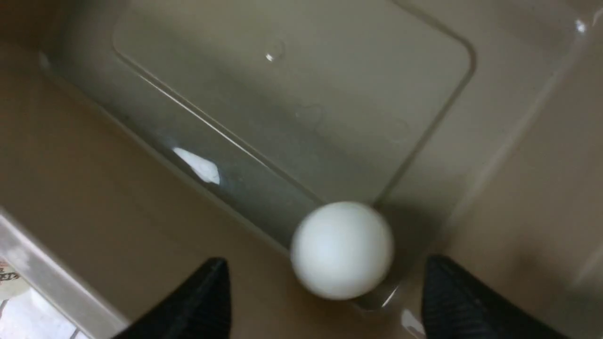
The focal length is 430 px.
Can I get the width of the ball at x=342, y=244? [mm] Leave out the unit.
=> 43
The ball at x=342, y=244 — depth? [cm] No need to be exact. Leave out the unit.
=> 17
